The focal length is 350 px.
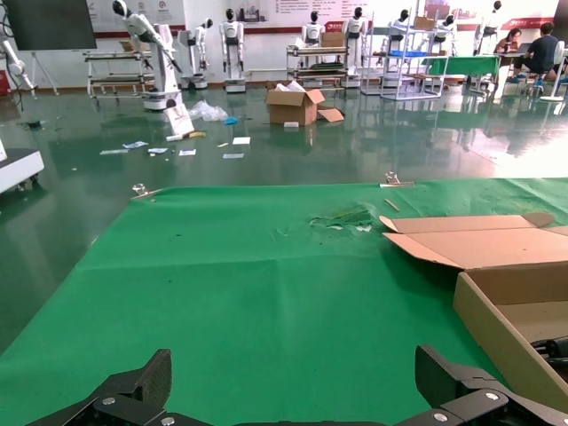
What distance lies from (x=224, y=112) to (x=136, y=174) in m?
1.923

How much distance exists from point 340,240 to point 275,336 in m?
0.233

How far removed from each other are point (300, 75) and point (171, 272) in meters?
5.026

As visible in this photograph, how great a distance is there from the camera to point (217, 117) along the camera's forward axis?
13.959 feet

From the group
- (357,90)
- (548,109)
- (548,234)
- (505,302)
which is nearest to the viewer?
(505,302)

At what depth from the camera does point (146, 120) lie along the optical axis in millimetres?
4367

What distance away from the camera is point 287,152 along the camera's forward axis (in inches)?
129.44

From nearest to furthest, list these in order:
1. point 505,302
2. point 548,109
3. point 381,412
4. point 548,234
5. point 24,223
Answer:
1. point 381,412
2. point 505,302
3. point 548,234
4. point 24,223
5. point 548,109

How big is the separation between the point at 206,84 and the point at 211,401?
19.460ft

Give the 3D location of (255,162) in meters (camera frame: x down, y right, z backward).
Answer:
(-0.426, -0.233, -3.076)

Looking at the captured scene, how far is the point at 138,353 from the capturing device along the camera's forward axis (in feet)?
1.243

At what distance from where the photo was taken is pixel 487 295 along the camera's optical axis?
1.388 feet

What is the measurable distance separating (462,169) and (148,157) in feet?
9.029

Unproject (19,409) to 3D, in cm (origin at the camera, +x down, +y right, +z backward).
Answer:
(18.5, -24.5, -32.2)

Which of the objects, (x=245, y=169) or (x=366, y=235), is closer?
(x=366, y=235)

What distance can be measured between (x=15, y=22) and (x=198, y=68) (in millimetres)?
2328

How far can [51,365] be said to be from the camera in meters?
0.366

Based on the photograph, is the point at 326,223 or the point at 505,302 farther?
the point at 326,223

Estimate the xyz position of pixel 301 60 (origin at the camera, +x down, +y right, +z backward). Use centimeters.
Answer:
(-220.4, 28.9, -508.4)

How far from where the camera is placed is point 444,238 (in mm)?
541

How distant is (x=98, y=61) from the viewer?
5193mm

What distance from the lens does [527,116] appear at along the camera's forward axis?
419.4cm

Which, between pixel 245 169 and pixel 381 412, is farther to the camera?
pixel 245 169
